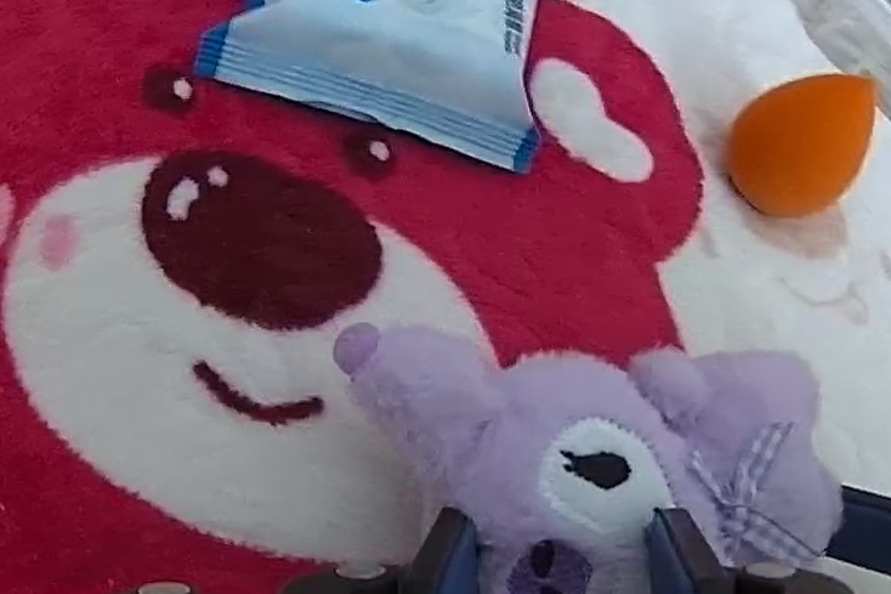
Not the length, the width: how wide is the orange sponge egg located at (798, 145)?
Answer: roughly 4.2 cm
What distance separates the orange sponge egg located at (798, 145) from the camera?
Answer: roughly 25.4 cm
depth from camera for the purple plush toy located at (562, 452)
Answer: roughly 15.6 cm
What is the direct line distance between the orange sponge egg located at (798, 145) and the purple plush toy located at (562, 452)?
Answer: roughly 14.0 cm
